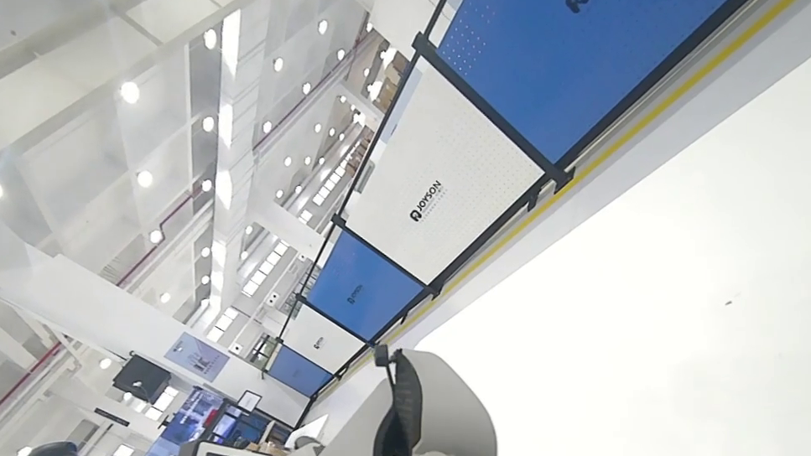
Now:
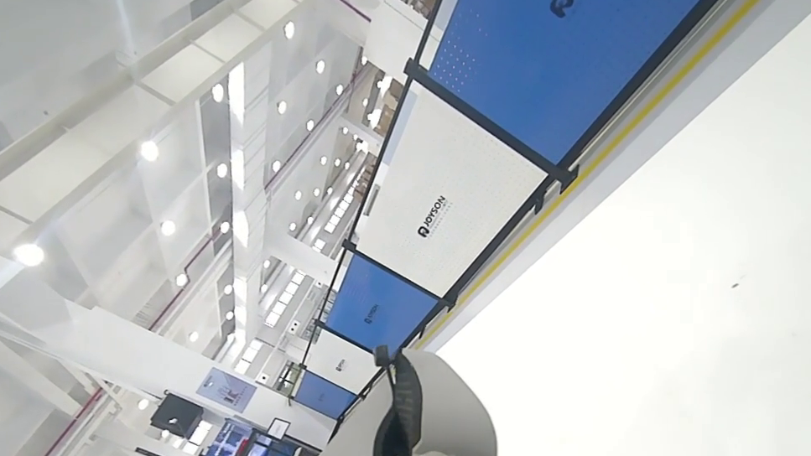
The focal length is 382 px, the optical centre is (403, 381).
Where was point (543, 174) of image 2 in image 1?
[539, 172]
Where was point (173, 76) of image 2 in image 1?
[162, 13]
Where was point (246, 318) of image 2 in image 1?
[222, 285]
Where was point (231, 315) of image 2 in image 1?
[206, 279]
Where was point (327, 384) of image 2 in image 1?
[303, 360]
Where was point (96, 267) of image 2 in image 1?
[61, 212]
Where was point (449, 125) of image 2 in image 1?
[451, 109]
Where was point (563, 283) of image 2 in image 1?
[555, 287]
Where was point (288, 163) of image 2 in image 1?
[279, 125]
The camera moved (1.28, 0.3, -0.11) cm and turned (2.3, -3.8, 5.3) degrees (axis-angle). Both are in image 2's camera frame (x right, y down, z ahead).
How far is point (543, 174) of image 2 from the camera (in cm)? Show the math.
Same point in image 1: (539, 172)
Lens distortion: small
Corrected for the turn = (539, 172) rotated by (-2.3, 3.8, -5.3) degrees = (545, 174)
Parallax in x = 545 − 543 = 2 px, too small to triangulate
Depth by eye ≈ 210.6 cm
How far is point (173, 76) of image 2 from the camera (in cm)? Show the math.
Same point in image 1: (162, 13)
Lens distortion: too large to triangulate
Depth by eye ≈ 466.3 cm
